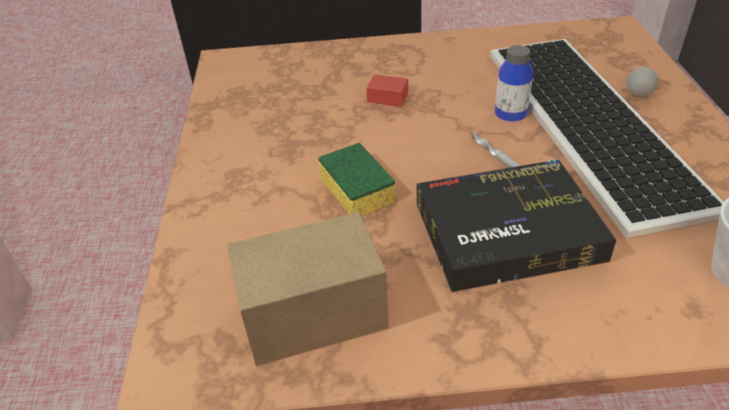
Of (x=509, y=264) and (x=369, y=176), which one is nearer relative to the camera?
(x=509, y=264)

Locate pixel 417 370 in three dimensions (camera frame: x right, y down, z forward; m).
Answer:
(0.051, 0.157, 0.600)

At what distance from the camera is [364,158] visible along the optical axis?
2.593 feet

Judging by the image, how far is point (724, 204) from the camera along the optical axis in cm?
64.0

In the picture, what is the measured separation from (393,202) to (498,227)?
0.143 metres

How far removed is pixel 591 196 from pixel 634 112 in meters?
0.183

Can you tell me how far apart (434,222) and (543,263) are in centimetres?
12.3

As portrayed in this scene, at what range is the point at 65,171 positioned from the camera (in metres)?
2.042

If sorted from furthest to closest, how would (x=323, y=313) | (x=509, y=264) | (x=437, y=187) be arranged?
(x=437, y=187) > (x=509, y=264) > (x=323, y=313)

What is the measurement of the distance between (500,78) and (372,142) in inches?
7.75

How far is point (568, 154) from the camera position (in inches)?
32.15

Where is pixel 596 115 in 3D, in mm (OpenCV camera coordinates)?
(319, -122, 866)

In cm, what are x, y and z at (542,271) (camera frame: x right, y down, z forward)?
(19.0, 7.1, 67.6)

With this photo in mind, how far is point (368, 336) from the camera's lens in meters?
0.632

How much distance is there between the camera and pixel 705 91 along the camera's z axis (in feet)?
7.196

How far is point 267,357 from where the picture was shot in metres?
0.608

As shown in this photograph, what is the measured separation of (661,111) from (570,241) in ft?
1.147

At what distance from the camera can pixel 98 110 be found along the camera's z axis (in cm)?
230.5

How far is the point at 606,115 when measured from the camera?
34.04 inches

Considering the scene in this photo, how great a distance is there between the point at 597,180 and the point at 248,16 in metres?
1.679

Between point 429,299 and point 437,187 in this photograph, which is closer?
point 429,299

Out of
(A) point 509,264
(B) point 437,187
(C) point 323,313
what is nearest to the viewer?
(C) point 323,313
